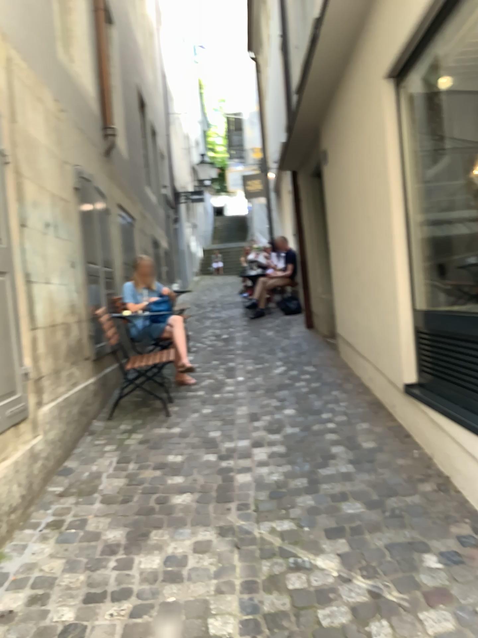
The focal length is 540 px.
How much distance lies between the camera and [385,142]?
333cm

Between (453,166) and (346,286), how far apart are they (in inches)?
66.1

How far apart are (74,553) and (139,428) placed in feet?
5.26

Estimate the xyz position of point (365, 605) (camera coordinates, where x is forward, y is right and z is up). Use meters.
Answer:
(1.89, 0.44, -1.02)

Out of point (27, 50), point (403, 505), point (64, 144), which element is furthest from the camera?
point (64, 144)

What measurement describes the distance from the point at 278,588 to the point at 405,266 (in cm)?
203

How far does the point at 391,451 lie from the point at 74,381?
220 centimetres

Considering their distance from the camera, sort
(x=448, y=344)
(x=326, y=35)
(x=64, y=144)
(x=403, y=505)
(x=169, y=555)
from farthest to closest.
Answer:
(x=64, y=144)
(x=326, y=35)
(x=448, y=344)
(x=403, y=505)
(x=169, y=555)

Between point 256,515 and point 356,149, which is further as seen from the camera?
point 356,149

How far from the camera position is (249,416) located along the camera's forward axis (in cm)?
407

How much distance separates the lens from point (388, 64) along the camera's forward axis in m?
3.01

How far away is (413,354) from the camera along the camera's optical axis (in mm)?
3275

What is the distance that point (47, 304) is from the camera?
3.35 metres

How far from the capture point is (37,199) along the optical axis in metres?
3.29

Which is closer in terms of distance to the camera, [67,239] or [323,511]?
[323,511]

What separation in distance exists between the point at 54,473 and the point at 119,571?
3.68 feet

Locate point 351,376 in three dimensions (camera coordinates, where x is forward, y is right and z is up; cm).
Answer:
(482, 100, -53)

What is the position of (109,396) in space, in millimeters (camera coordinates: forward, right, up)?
(4586, -1118, -678)

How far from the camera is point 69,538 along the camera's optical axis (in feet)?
8.05

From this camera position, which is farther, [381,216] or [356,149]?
[356,149]

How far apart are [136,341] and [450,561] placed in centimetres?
342

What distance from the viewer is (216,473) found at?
3084mm

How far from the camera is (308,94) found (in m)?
4.84
